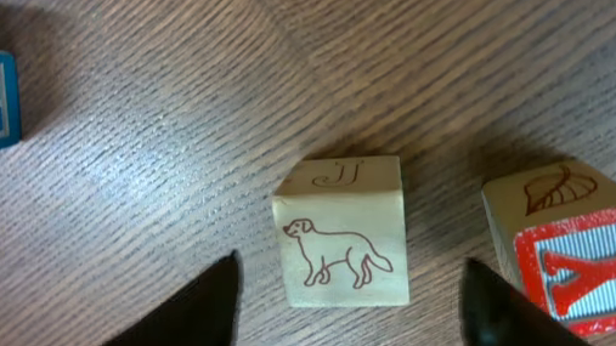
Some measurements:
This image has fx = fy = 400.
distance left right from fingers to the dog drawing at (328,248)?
left 5 mm
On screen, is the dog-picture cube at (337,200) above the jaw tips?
yes
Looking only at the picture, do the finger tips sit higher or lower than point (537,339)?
higher
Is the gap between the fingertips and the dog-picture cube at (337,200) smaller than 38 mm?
yes
